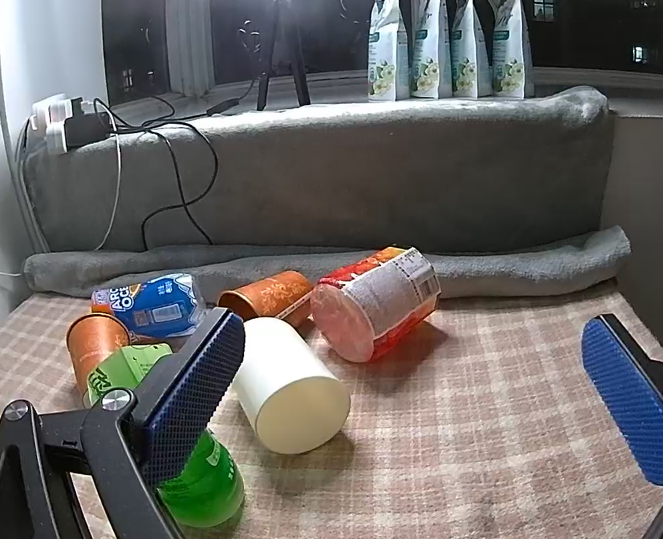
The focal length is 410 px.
Prompt: How much extra depth does the rolled grey blanket at 508,263 have over the red instant-noodle tub at 378,310?
Response: 65 mm

Prompt: How far is the cream-white cup at 292,392 from me, looking through this camera?
Response: 263 mm

Prompt: Along the viewing direction, how far away is the spot at 648,227?
Response: 410 mm

Prompt: Could you estimate how far the spot at 624,371 is from the camera?
Response: 78 mm

Prompt: Work out whether the spot at 532,298 or the spot at 239,270 is the more distant one.
Response: The spot at 239,270

Prompt: Depth estimate for the spot at 477,302, please.
Response: 419 mm

Prompt: What's the range from the camera to the spot at 323,257?
Response: 458 mm

Prompt: Please compute the straight-line distance between the red instant-noodle tub at 378,310 and the rolled grey blanket at 508,263.
Response: 162 mm

